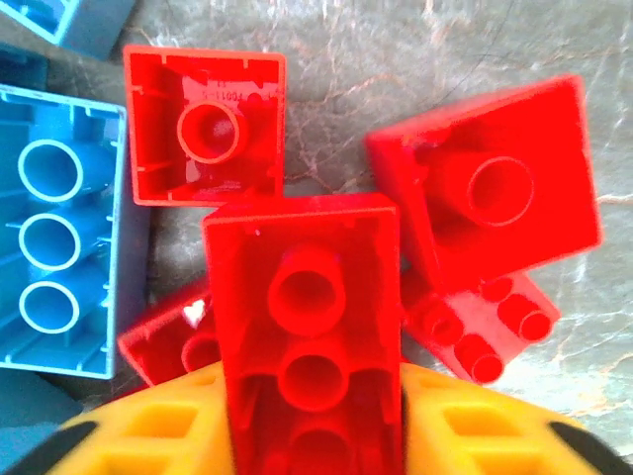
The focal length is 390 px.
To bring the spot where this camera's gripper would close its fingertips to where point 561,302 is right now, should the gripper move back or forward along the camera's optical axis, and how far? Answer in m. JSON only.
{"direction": "forward", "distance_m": 0.029}

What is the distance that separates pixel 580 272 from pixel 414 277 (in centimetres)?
5.7

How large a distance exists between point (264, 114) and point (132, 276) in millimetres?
52

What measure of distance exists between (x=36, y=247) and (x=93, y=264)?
0.052 ft

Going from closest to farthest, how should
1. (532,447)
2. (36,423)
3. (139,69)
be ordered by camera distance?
(532,447) < (139,69) < (36,423)

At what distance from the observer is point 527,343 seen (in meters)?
0.10

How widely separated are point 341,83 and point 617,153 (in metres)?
0.08

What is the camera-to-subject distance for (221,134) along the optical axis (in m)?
0.09

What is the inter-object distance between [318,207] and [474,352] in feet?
0.21

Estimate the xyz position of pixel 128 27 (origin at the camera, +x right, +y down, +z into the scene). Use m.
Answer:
(-0.048, -0.051, 0.095)

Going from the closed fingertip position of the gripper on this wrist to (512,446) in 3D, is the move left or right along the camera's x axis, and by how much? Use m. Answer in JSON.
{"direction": "right", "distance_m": 0.028}

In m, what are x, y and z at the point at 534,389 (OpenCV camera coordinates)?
(0.072, 0.053, 0.130)

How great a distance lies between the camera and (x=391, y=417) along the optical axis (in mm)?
75

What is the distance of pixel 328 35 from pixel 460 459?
0.313 feet

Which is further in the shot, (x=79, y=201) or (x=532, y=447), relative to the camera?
(x=79, y=201)

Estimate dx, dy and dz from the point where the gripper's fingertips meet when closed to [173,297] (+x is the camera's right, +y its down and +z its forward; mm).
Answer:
(-41, -18, 14)

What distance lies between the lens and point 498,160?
72 millimetres

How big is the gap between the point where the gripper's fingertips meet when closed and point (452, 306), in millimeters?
38

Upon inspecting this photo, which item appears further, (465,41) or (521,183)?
(465,41)

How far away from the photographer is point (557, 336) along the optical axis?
125 mm

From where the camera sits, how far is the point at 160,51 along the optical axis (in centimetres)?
7.6

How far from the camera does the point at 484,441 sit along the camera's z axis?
58 millimetres

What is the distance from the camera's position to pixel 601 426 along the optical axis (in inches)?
5.33

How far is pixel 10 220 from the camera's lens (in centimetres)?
9.4

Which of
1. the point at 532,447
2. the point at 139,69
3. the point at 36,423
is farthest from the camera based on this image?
the point at 36,423

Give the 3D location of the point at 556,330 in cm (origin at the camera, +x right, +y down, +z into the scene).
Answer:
(7.7, 3.1, 12.4)
